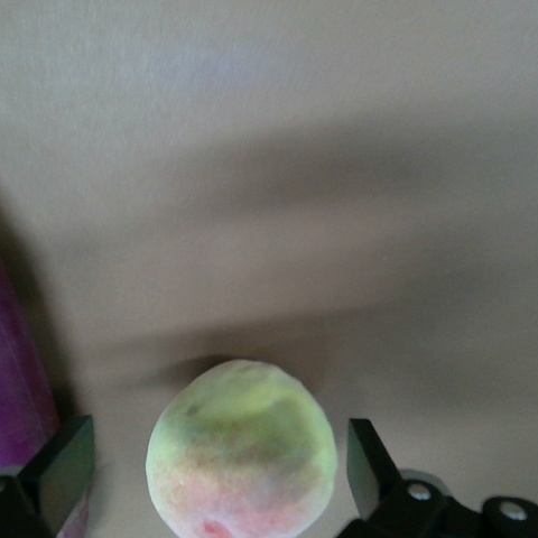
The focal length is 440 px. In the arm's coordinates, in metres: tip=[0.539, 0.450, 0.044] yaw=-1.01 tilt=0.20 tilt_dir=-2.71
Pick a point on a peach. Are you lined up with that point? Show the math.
Peach: at (241, 464)
Where the gripper would land: (224, 428)
Error right in the image ≈ 0.007 m
Error up in the image ≈ -0.007 m
Image right, in the arm's axes = (cos(yaw), sin(yaw)) = (cos(-1.01), sin(-1.01)) = (0.532, -0.847)
Image up, in the arm's axes = (-sin(yaw), cos(yaw)) = (0.847, 0.532)
Move = error right × image right + error up × image up = 0.007 × (0.532, -0.847) + (-0.007) × (0.847, 0.532) = (-0.002, -0.010) m
Target = tip + move = (0.539, 0.450) + (-0.002, -0.010) = (0.537, 0.440) m
Distance to move = √((-0.002)² + (-0.010)²) = 0.010 m
Lined up (within 0.02 m)? 0.010 < 0.02, so yes
